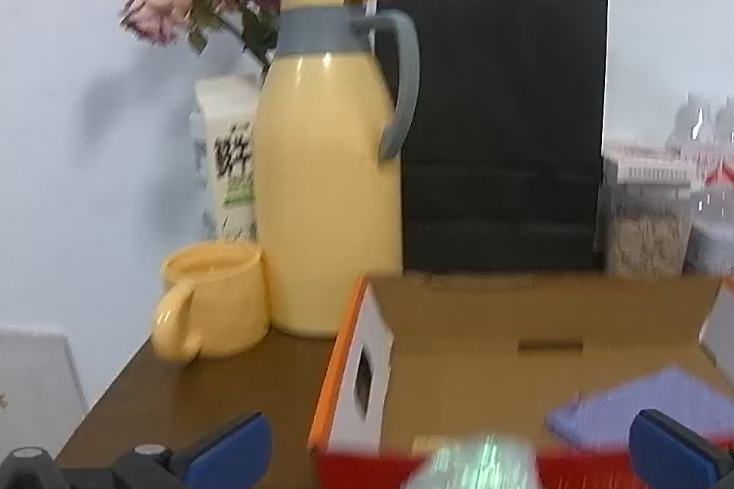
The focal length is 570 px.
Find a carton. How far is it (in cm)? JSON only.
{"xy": [436, 359], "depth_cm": 47.0}
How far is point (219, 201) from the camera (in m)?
0.54
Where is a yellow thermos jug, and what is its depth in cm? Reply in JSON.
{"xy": [331, 131], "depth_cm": 44.9}
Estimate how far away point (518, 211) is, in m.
0.62
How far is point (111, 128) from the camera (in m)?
0.68
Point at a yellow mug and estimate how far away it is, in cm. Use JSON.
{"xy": [213, 305], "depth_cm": 44.9}
